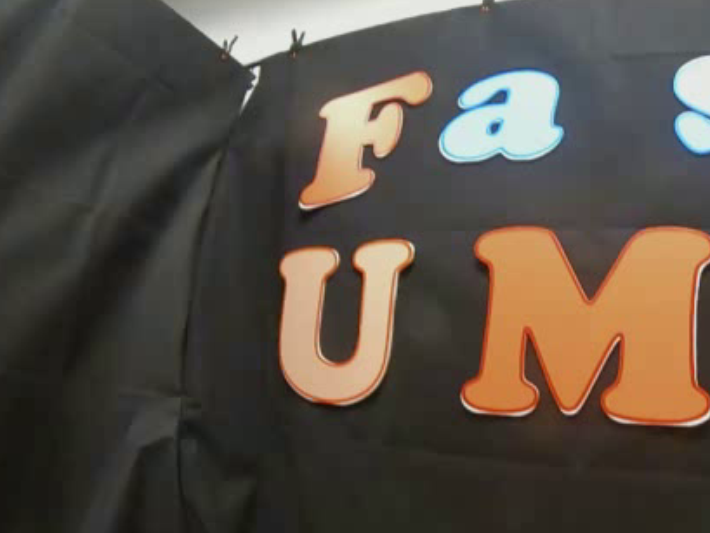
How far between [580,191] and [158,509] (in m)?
1.166

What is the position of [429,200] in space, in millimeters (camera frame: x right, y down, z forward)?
(136, -142, 1077)

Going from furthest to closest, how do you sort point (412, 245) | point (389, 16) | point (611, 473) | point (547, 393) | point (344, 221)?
point (389, 16) > point (344, 221) > point (412, 245) > point (547, 393) > point (611, 473)

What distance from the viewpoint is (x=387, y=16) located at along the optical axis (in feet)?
5.096

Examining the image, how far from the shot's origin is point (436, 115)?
3.873 ft

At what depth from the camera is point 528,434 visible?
782mm

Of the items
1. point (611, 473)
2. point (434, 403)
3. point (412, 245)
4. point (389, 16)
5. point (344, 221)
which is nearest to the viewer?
point (611, 473)

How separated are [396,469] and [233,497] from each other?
51.0cm

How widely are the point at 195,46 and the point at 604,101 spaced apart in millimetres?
1310

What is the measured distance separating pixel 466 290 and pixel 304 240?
0.449m

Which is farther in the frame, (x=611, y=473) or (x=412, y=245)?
(x=412, y=245)

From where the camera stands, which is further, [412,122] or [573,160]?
[412,122]

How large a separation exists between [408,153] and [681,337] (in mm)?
701

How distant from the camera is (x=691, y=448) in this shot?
633mm

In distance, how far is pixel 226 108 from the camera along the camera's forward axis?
168.6 cm

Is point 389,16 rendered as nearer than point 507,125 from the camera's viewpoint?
No

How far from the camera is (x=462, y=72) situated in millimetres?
1207

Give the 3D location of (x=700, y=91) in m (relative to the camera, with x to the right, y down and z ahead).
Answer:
(0.577, -0.394, 0.856)

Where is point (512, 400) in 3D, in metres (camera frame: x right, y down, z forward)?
(0.233, 0.232, 0.815)

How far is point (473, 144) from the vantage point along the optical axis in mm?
1080

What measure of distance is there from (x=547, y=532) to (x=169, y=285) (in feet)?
3.634

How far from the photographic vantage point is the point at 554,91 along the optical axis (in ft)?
3.386

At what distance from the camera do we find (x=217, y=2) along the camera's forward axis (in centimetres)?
232.0
